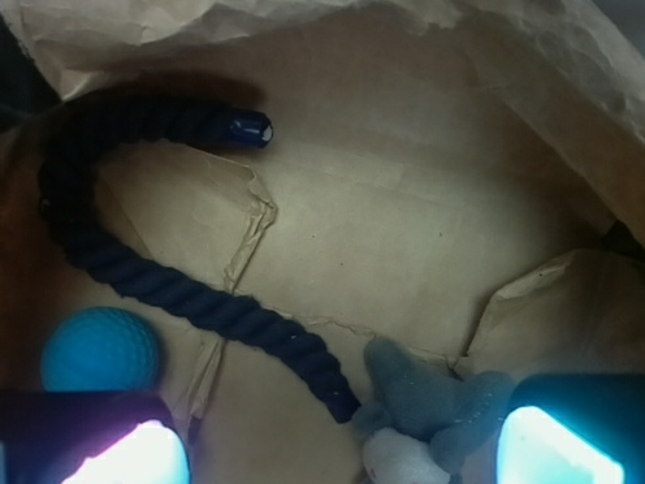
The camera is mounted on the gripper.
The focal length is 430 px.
what is distance of the spot at (229, 65) to the camera
Use inches.
6.2 inches

Report the depth value at the spot at (46, 307). Use inches.
6.7 inches

Q: distance between the spot at (185, 367) and the spot at (229, 65)? Use inches.
4.7 inches

